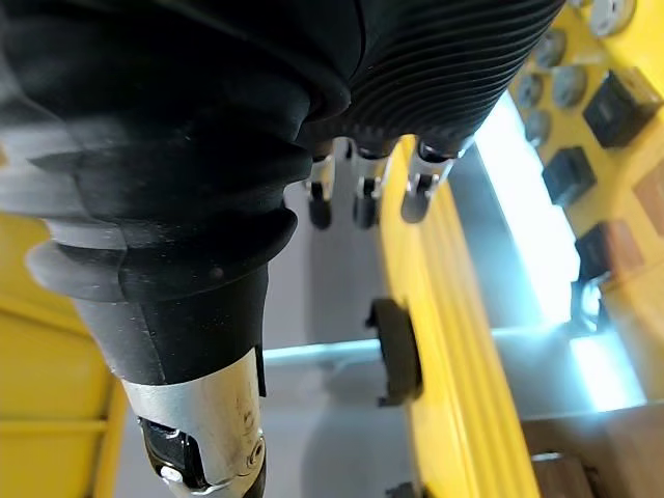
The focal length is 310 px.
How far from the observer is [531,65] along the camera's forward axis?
0.766 meters

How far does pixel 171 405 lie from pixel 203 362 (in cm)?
2.0

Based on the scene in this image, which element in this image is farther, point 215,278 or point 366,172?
point 366,172

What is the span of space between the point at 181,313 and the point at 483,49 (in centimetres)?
9.4

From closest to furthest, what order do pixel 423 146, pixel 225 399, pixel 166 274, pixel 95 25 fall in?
pixel 95 25, pixel 166 274, pixel 225 399, pixel 423 146

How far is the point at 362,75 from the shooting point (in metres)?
0.078

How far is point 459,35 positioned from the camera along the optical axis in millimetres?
68

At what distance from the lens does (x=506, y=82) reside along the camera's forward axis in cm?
8.6

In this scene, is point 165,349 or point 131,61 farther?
point 165,349

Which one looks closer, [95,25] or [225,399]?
[95,25]

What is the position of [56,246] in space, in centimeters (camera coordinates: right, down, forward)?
(-5.3, -0.3, 6.1)

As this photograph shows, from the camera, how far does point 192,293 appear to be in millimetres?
64

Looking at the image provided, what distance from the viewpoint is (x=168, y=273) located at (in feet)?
0.197

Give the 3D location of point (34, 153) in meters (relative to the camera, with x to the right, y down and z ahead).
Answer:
(-0.045, -0.017, 0.049)

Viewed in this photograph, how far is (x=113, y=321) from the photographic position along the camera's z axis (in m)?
0.073

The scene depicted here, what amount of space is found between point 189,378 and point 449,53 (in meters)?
0.106

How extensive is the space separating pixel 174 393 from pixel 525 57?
13.0 centimetres

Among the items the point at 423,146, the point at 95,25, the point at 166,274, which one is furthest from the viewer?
the point at 423,146

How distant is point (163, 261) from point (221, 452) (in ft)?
0.323

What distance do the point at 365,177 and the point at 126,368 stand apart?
0.137 meters

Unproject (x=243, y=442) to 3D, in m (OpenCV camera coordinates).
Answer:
(-0.033, 0.074, 0.128)

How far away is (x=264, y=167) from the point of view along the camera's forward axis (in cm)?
6.2

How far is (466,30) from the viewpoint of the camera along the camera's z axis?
0.068m
